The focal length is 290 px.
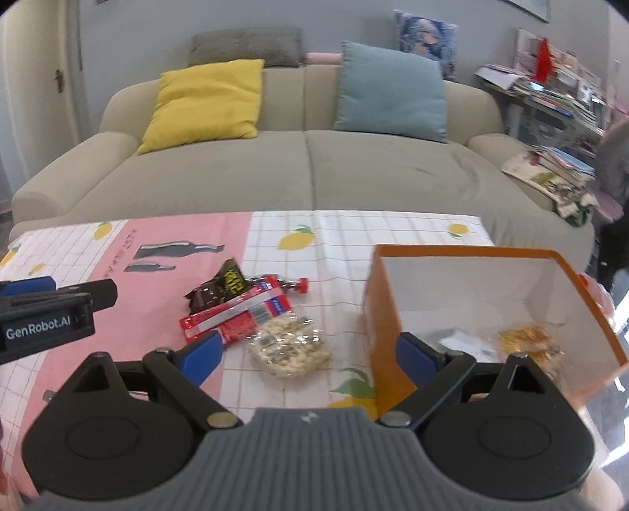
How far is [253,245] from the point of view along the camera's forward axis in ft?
1.64

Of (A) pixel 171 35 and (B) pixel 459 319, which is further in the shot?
(A) pixel 171 35

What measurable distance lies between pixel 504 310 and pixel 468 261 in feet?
0.46

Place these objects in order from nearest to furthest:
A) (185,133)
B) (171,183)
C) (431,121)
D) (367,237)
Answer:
(367,237) → (171,183) → (185,133) → (431,121)

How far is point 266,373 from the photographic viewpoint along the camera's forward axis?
0.32m

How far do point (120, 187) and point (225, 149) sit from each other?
341mm

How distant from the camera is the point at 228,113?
2.938 ft

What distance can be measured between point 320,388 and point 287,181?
53.3cm

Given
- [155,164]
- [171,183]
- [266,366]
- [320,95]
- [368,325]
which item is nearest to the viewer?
[266,366]

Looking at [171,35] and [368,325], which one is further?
[171,35]

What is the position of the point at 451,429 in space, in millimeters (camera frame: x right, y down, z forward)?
(30, 35, 50)

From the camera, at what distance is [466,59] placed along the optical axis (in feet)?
3.56

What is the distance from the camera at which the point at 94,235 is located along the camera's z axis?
1.724 ft

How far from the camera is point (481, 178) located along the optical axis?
74.0 cm

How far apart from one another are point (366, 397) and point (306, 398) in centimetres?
6.5

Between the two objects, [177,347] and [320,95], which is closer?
[177,347]

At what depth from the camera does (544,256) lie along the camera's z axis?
1.079 ft

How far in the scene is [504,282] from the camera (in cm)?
35.7

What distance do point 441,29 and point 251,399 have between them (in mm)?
1563

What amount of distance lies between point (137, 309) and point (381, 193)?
562 millimetres

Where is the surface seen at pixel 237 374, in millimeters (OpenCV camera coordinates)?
(-84, 125, 314)

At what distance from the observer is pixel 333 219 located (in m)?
0.57

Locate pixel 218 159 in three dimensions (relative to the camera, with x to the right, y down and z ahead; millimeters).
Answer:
(-262, -301, 778)
